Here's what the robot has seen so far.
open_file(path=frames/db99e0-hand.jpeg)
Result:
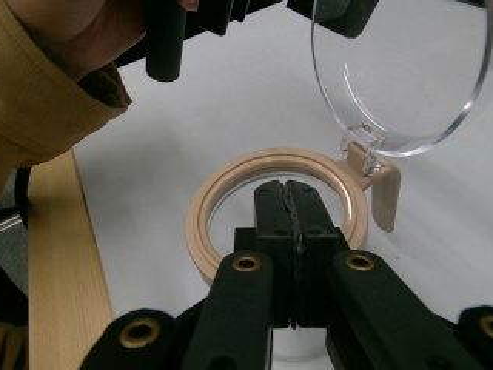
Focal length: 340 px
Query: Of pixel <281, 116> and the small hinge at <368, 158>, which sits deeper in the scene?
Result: Pixel <281, 116>
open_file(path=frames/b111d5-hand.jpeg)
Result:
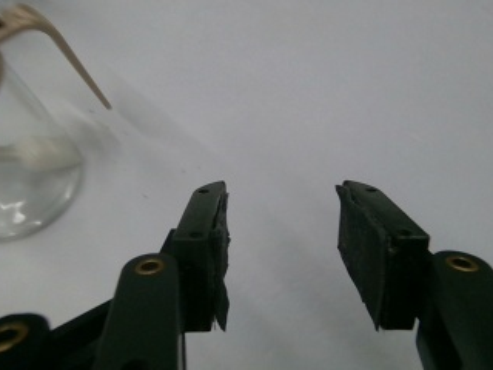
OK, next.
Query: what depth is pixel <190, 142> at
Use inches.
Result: About 8.8 inches
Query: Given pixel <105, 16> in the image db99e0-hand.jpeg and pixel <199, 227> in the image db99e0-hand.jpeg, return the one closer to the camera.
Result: Pixel <199, 227> in the image db99e0-hand.jpeg
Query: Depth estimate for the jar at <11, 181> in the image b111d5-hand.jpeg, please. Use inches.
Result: About 8.5 inches
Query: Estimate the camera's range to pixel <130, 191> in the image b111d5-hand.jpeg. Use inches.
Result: About 8.1 inches
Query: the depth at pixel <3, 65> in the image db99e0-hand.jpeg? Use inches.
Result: About 7.4 inches
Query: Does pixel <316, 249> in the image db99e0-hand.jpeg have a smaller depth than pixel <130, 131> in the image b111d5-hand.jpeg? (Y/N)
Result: Y
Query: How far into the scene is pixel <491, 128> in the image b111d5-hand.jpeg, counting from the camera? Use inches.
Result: About 8.4 inches
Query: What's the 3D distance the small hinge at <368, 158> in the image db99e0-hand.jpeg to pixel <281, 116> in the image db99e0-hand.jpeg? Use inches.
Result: About 7.6 inches
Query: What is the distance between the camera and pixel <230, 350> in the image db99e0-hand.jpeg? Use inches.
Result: About 1.9 inches
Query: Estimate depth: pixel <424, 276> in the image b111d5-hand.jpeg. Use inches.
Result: About 2.7 inches
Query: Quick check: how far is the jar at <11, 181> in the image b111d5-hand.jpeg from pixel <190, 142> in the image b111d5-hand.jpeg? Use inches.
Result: About 4.6 inches
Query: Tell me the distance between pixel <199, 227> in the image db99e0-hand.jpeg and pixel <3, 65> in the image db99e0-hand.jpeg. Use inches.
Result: About 5.8 inches
